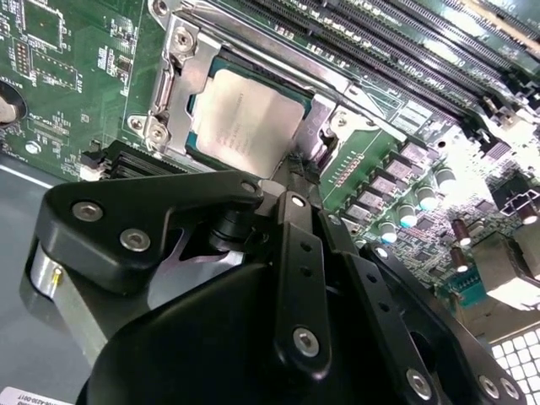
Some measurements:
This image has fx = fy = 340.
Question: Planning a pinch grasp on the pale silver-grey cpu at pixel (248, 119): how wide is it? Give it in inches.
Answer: Somewhere near 1.7in.

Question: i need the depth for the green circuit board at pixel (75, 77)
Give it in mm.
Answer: It's about 150mm away.

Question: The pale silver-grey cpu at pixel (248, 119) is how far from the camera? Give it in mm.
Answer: I'd estimate 141mm.

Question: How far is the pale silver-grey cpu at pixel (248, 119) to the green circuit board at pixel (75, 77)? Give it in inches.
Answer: Somewhere around 3.2in.

